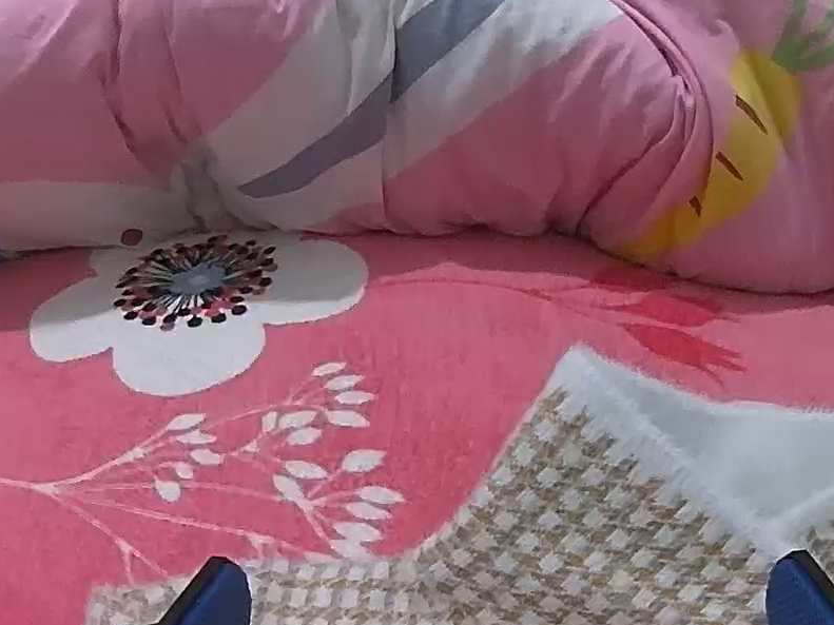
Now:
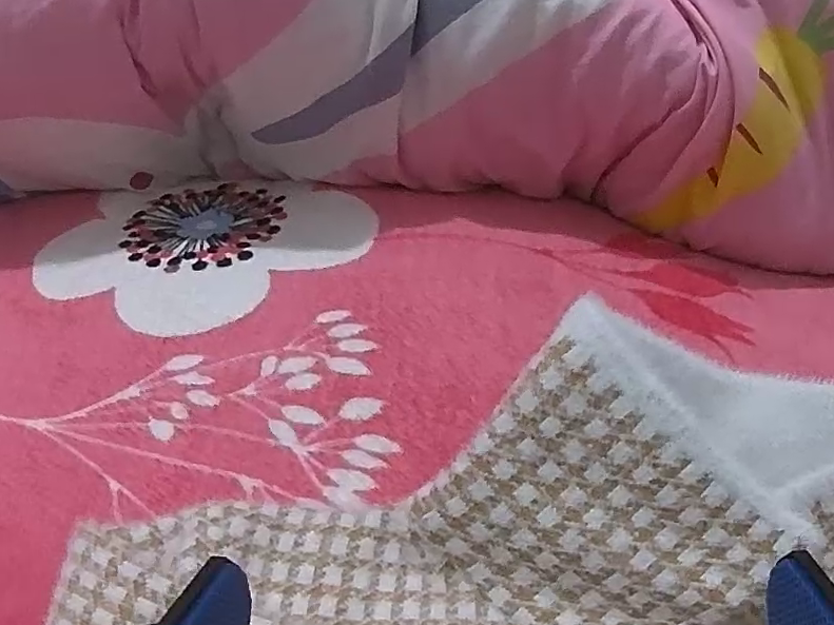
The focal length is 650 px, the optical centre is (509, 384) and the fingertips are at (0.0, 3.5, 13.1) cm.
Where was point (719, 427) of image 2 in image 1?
[713, 460]
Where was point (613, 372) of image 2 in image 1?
[606, 421]
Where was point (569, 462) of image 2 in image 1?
[568, 509]
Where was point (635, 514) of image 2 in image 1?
[634, 556]
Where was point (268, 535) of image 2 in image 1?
[280, 592]
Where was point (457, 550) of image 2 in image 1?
[464, 598]
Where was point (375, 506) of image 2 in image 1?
[383, 557]
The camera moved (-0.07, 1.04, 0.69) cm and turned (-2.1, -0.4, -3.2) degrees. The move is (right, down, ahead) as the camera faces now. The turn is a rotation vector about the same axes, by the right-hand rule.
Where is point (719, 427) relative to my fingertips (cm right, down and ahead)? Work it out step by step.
Same point in image 1: (713, 460)
Lens distortion: too large to triangulate
Estimated depth ≈ 26.8 cm
Right of the camera ≈ 9.0 cm
Down from the camera ≈ 1.9 cm
From the fingertips = (right, down, depth) - fingertips = (9.0, 1.9, 26.8) - (0.0, 3.5, 13.1) = (9.0, -1.6, 13.7) cm
Is that point where the fingertips would close? no
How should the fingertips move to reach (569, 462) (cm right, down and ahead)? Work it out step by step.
Same point in image 1: (568, 509)
Lens distortion: small
With the camera's turn undone = (568, 509) rotated by (2.1, 0.4, 3.2) degrees = (566, 488)
Disparity in y = 488 - 462 = 26 px
Pixels from centre = 488 - 384 = 104 px
Depth = (focal length * move down - pixels from centre * move ahead) / disparity = (650 * 1.04 - 104 * 0.69) / 26 = (676 - 71.76) / 26 = 604.24 / 26 = 23.2 cm
Right of the camera = (x - centre x) * depth / focal length = (569 - 509) * 23.2 / 650 = 2.1 cm
Down from the camera = (y - centre y) * depth / focal length = (462 - 384) * 23.2 / 650 = 2.8 cm
From the fingertips = (right, down, depth) - fingertips = (2.1, 2.8, 23.2) - (0.0, 3.5, 13.1) = (2.1, -0.7, 10.1) cm
Is that point where the fingertips would close? no
